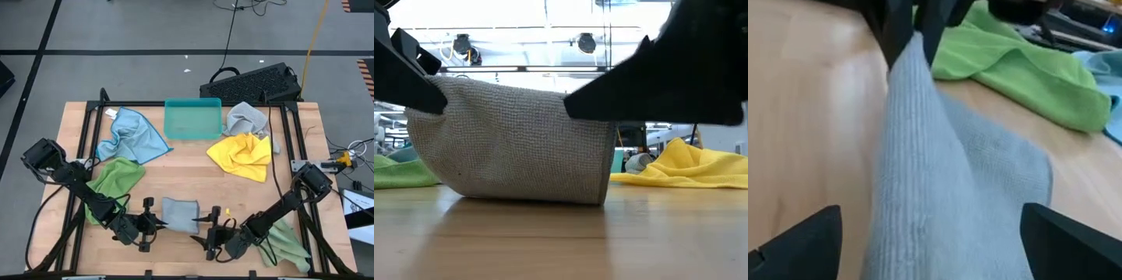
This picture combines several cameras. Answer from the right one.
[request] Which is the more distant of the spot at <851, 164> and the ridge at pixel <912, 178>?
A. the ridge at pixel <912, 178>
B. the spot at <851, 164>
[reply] B.
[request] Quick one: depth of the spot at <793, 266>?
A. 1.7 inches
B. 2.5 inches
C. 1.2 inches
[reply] B.
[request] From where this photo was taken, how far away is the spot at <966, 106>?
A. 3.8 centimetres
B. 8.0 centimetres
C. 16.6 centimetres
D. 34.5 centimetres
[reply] D.
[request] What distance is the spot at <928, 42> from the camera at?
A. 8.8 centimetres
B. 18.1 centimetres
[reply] B.
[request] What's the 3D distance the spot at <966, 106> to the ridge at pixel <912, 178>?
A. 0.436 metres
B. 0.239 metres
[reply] B.
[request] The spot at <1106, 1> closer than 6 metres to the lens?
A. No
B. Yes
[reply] B.
